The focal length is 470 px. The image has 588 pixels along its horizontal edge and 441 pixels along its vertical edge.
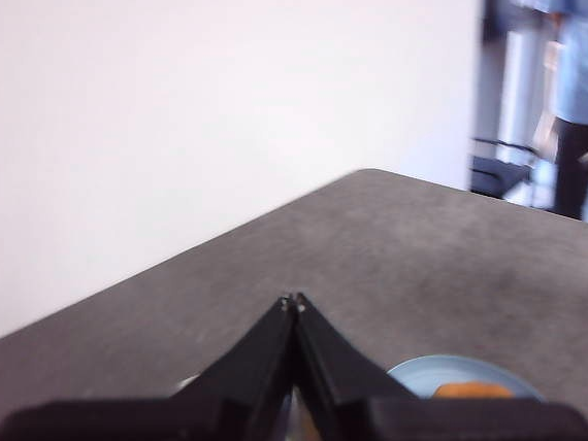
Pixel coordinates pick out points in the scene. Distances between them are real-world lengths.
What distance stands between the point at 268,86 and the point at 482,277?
0.538m

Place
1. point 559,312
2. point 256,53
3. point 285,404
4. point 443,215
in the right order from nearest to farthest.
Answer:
1. point 285,404
2. point 559,312
3. point 256,53
4. point 443,215

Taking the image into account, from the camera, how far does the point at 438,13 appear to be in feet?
4.263

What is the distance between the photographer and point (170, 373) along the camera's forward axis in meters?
0.626

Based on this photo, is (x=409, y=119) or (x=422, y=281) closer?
(x=422, y=281)

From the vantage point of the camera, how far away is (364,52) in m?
1.116

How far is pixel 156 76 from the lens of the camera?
0.766 m

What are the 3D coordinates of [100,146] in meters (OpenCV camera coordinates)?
(-0.304, -0.116, 0.737)

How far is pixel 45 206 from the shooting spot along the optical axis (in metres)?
0.706

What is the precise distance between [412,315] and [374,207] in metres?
0.372

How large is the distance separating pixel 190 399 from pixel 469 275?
0.780m

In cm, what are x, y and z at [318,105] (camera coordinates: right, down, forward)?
(5.5, -26.0, 105.5)

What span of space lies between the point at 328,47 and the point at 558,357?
0.742 m

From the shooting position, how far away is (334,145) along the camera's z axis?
1141 millimetres

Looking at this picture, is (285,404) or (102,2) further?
(102,2)

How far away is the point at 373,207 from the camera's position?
1028 millimetres

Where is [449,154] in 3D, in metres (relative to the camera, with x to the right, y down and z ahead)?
(0.526, -0.226, 1.589)

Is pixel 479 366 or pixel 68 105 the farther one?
pixel 68 105

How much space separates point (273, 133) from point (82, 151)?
39.5cm

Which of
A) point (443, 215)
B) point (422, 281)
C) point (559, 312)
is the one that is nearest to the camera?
point (559, 312)

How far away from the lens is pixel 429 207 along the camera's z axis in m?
1.010

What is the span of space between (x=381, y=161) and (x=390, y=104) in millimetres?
155

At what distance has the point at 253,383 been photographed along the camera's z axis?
8.3cm
